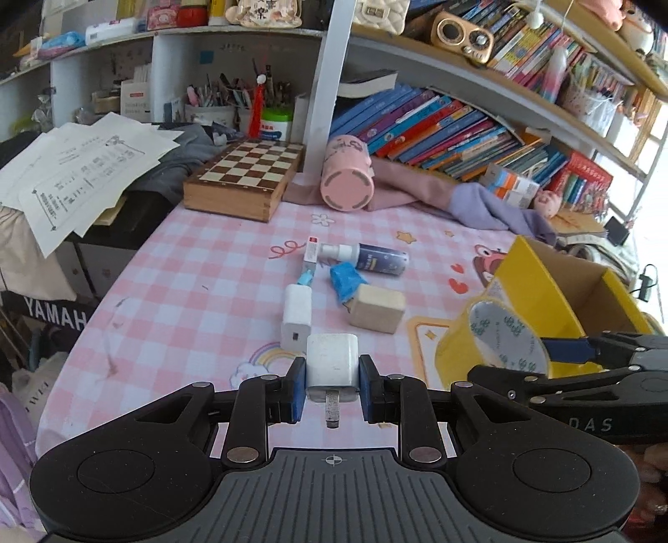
Report the vector from the camera to the blue wrapper as three numbers in mm, with axes x right, y down, z forward. -> (11, -7, 374)
so where's the larger white charger relative to the camera? x, y, z please, in mm, axes x right, y down, z forward. -> (-35, 25, 286)
Output the position of the small white charger plug relative to the camera: x, y, z in mm, axes x right, y down, z forward. -> (-1, 35, 135)
xyz of the tape roll relative to the camera, in mm, axes x right, y down, z forward. -> (137, 43, 237)
Along the camera axes (x right, y down, z forward), how far is the dark spray bottle from the camera in each direction? Give signed values in mm. -> (48, -39, 405)
